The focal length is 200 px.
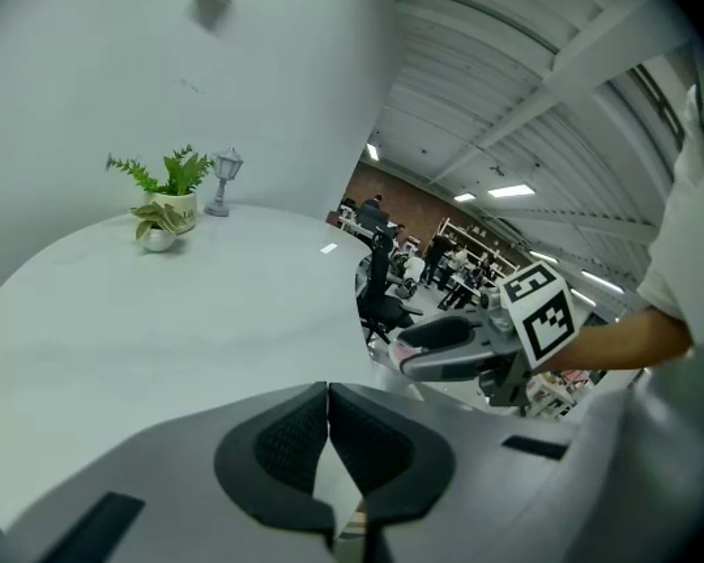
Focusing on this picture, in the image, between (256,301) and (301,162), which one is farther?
(301,162)

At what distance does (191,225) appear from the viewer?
33.6 centimetres

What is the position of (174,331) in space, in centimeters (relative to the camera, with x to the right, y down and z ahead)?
(-18.8, 5.3, 15.8)

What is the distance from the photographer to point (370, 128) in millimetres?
1751

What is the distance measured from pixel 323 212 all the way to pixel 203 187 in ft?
4.346

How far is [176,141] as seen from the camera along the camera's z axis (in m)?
0.315

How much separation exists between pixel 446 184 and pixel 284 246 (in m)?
5.109

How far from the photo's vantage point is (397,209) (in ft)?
15.099

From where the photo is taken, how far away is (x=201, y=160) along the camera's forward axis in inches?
11.22

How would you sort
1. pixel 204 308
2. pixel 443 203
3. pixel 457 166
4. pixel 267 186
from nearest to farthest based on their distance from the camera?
pixel 204 308 < pixel 267 186 < pixel 457 166 < pixel 443 203

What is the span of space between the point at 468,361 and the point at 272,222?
2.143ft

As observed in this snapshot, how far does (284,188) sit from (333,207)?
1.069 m

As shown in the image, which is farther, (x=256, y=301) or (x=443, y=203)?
(x=443, y=203)

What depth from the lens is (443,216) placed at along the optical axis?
14.982ft

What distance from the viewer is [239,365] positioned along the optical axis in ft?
0.565

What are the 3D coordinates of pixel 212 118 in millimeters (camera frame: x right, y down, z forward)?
(-368, -457, 368)

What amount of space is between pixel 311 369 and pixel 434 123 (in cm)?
379.2

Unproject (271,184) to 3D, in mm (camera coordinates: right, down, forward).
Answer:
(-364, -451, 808)

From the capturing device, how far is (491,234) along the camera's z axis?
15.084ft

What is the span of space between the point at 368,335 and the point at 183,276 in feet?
6.597

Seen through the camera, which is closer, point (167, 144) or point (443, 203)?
point (167, 144)

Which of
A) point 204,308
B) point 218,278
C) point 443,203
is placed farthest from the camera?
point 443,203

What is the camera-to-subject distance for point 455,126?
239.1 cm
